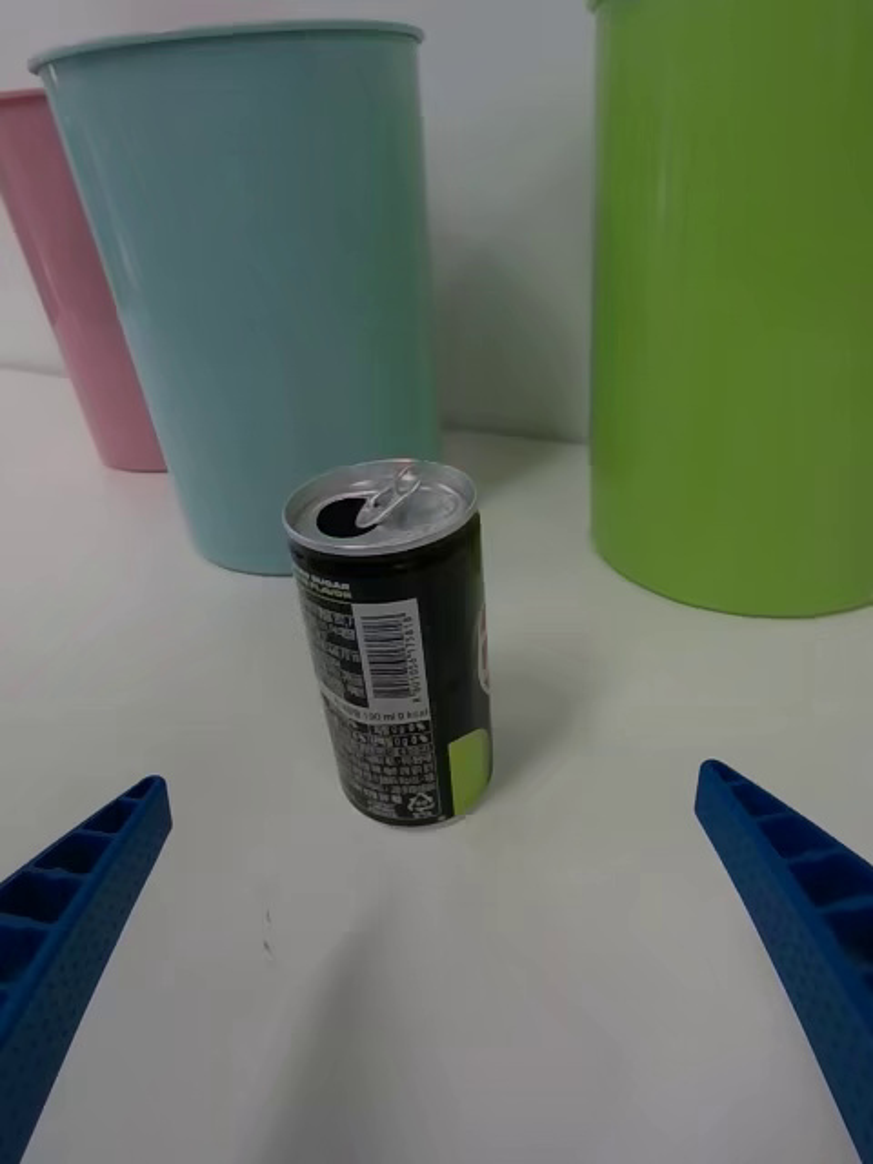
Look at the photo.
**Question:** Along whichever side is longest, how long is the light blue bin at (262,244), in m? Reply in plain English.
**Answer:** The true length of the light blue bin at (262,244), not its pixel size, is 0.221 metres.

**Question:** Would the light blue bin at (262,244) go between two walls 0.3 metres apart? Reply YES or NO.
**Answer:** YES.

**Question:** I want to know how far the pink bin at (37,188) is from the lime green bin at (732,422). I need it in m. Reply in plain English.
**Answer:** The direct distance between the pink bin at (37,188) and the lime green bin at (732,422) works out to 0.397 metres.

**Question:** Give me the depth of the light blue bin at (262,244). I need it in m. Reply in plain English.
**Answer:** The light blue bin at (262,244) has a depth from the camera of 0.278 metres.

